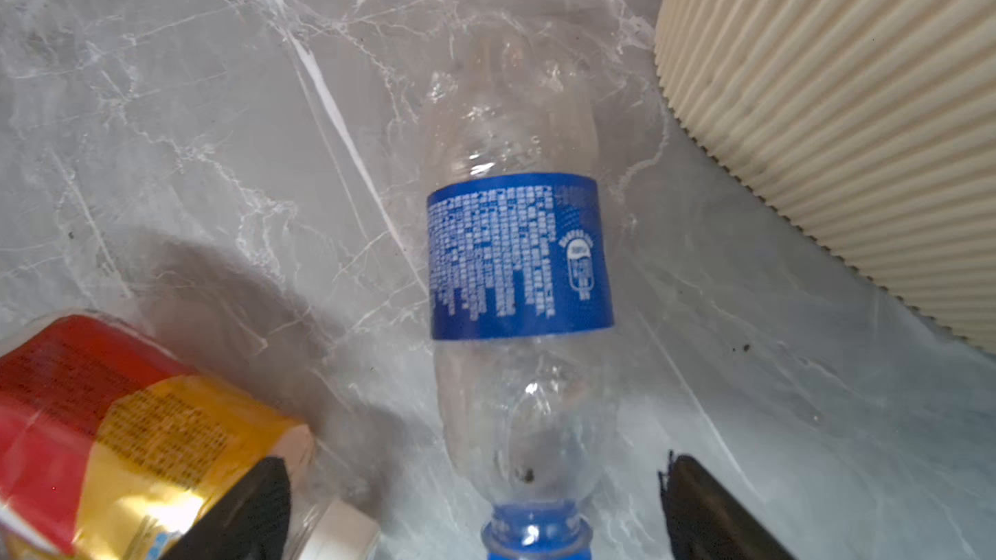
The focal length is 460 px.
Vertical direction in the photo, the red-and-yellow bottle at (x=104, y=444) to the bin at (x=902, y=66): up.
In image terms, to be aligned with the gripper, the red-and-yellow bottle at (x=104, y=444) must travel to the right.
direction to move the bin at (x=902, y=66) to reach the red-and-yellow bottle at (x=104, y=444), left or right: left
